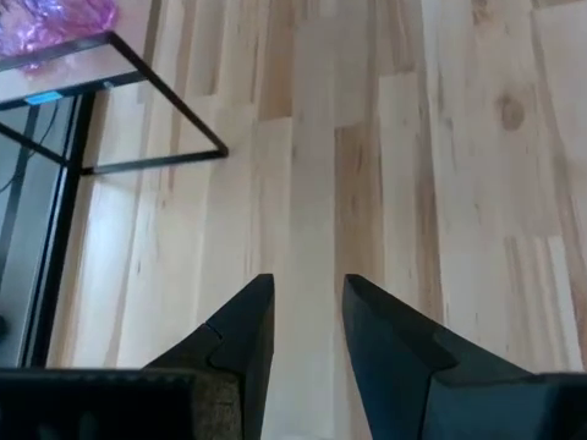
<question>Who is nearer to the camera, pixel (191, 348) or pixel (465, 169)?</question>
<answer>pixel (191, 348)</answer>
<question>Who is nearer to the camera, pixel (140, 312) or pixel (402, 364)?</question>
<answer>pixel (402, 364)</answer>
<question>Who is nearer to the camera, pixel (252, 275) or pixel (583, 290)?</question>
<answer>pixel (583, 290)</answer>
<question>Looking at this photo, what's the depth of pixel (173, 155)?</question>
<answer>~44.4 cm</answer>
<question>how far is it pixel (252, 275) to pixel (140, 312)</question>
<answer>~13.0 cm</answer>
